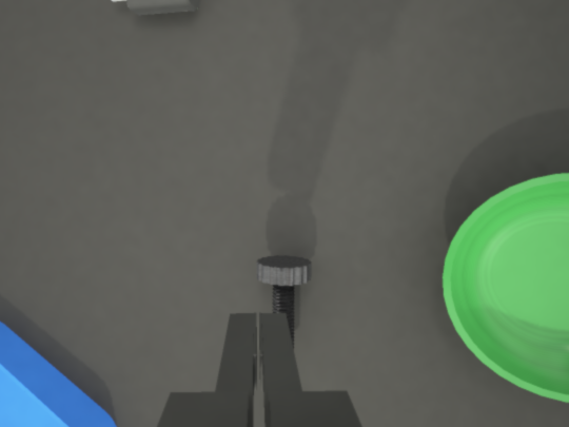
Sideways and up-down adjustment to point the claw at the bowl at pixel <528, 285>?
12.0 cm right; 1.8 cm up.
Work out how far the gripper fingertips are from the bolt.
2.9 cm.
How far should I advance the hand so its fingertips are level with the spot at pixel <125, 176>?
8.9 cm.
